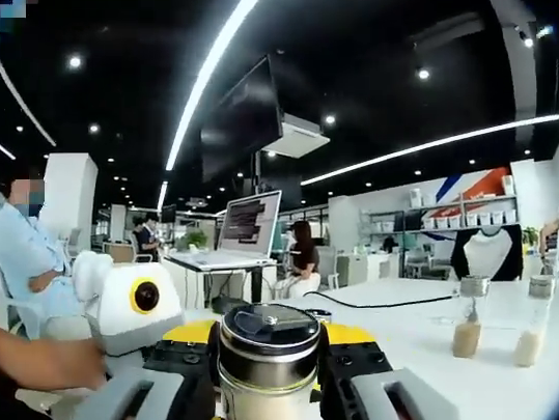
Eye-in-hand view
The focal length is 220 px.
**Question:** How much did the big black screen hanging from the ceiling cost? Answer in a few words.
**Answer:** Can't tell from the photo.

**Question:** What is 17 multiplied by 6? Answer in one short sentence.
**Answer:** 17 multiplied by 6 is 102.

**Question:** Looking at this photo, what's the depth of the surface at (435, 255) (m)?
**Answer:** 3.46

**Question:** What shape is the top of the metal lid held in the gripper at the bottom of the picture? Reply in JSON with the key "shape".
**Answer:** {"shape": "round"}

**Question:** Which is further off, the surface at (243, 359) or the surface at (404, 250)?
**Answer:** surface at (404, 250)

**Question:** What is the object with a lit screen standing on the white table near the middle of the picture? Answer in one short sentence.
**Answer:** It is an open laptop.

